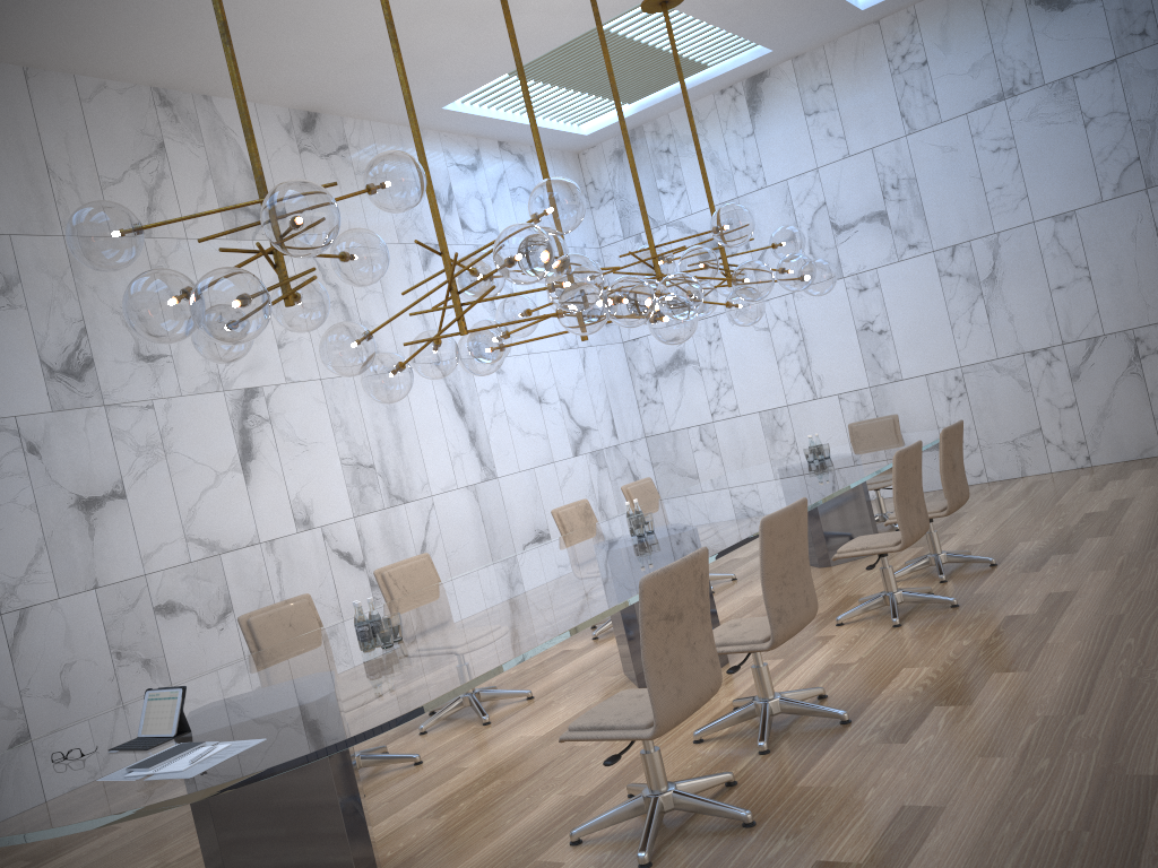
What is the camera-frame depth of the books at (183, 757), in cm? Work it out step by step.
Edges: (125, 775), (230, 743)
Physical size across the view ≈ 33.5 cm
Apparent size = √((230 − 125)² + (775 − 743)²) = 110 px
Focal length ≈ 1000 px
Distance from the camera = focal length × physical size ÷ apparent size = 1000 × 33.5 ÷ 110 = 304.5 cm
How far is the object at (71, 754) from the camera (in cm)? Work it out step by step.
Edges: (50, 759), (97, 749)
Physical size across the view ≈ 16.8 cm
Apparent size = √((97 − 50)² + (759 − 749)²) = 48 px
Distance from the camera = focal length × physical size ÷ apparent size = 1000 × 16.8 ÷ 48 = 350.0 cm
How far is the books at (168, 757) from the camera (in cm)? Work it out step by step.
Edges: (126, 774), (196, 742)
Physical size across the view ≈ 24.1 cm
Apparent size = √((196 − 126)² + (774 − 742)²) = 77 px
Distance from the camera = focal length × physical size ÷ apparent size = 1000 × 24.1 ÷ 77 = 313.0 cm
